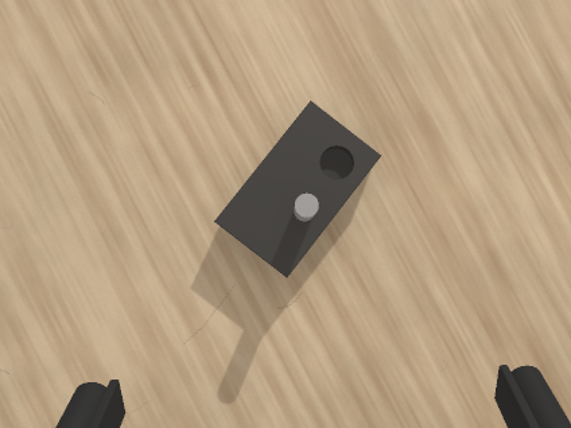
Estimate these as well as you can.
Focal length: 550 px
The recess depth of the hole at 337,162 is 8 mm.
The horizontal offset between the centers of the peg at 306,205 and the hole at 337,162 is 28 mm.
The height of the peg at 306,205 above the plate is 38 mm.
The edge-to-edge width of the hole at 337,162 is 16 mm.
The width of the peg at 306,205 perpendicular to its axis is 10 mm.
